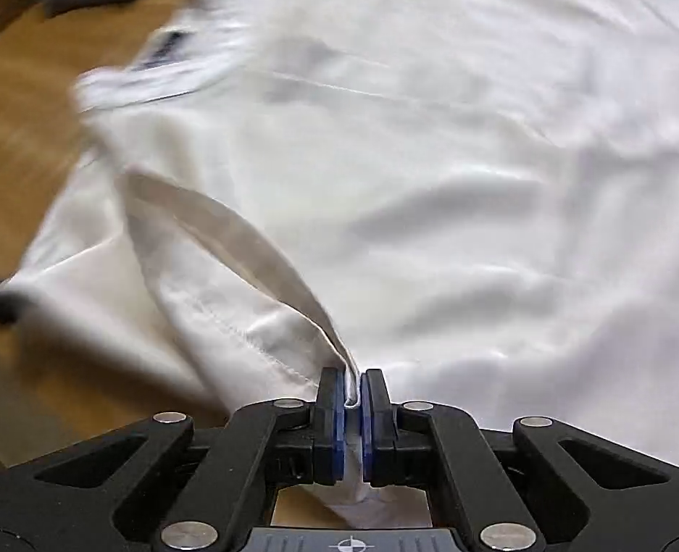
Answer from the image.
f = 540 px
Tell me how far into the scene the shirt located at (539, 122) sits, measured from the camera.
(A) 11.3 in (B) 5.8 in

(A) 11.3 in

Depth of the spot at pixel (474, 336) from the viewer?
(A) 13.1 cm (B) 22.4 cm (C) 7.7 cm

(B) 22.4 cm

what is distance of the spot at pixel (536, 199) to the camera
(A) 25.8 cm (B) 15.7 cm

(A) 25.8 cm

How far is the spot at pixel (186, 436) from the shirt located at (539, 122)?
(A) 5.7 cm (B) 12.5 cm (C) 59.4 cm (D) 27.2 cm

(D) 27.2 cm

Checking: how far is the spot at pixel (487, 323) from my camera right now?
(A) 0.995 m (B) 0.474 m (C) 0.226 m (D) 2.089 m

(C) 0.226 m

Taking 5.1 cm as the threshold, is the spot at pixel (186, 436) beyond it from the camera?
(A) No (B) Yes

(B) Yes

